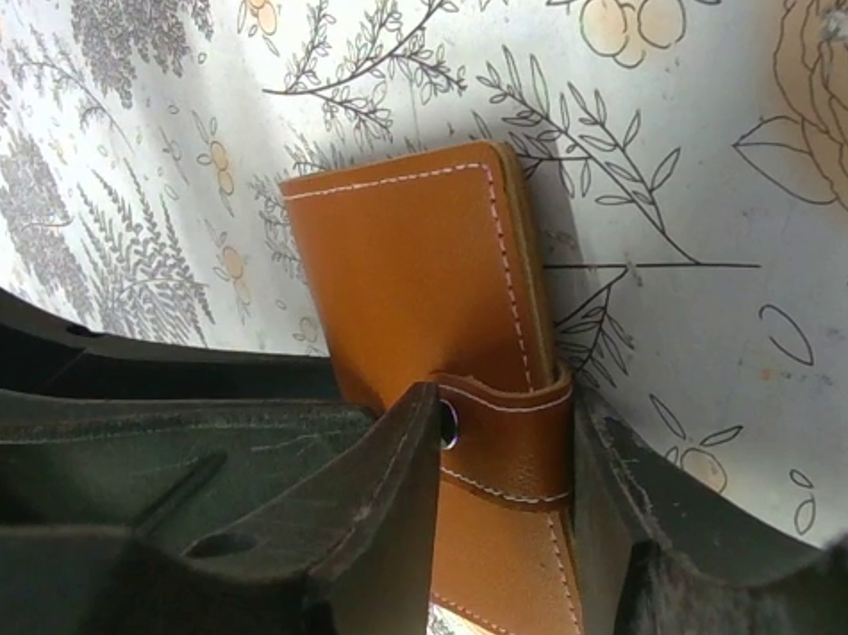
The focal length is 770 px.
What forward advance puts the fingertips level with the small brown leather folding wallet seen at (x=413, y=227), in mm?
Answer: 27
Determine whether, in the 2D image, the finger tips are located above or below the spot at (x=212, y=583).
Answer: above
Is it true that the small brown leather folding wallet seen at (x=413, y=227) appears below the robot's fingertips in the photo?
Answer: no
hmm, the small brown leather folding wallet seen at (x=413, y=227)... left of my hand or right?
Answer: left
